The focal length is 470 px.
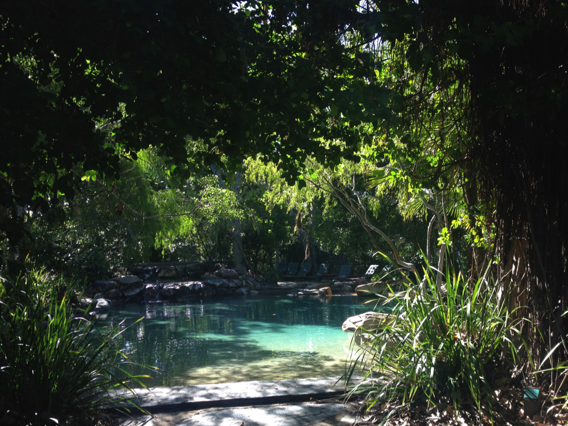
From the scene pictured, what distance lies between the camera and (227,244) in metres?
21.4

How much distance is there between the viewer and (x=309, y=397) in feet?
11.1

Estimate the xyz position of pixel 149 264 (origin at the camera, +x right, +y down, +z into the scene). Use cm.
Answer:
(-499, 193, 1741)

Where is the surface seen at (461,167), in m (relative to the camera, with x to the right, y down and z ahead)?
(1.38, -0.35, 3.65)

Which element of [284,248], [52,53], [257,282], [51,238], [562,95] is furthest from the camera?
[284,248]

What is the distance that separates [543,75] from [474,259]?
148cm

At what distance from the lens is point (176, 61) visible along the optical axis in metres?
2.45

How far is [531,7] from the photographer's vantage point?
9.79 ft

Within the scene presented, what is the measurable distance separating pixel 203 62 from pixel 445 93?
2215 mm

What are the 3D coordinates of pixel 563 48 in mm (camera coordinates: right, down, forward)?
(1740, -1025, 2937)

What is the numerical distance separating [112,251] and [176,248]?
20.9 ft

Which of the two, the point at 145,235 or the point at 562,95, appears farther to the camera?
the point at 145,235

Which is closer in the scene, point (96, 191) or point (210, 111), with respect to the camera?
point (210, 111)

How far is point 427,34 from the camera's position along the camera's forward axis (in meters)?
3.25

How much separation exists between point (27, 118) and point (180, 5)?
105 centimetres

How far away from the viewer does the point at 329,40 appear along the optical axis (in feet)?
10.4

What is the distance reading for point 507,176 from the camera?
3.09m

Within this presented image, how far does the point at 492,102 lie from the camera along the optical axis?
3122 mm

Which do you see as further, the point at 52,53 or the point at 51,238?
the point at 51,238

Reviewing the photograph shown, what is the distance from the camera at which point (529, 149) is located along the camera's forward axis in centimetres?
297

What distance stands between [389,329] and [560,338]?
998 mm

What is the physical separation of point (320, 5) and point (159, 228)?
30.8 feet

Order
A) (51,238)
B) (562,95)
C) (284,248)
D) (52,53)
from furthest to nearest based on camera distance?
(284,248) > (51,238) > (52,53) > (562,95)
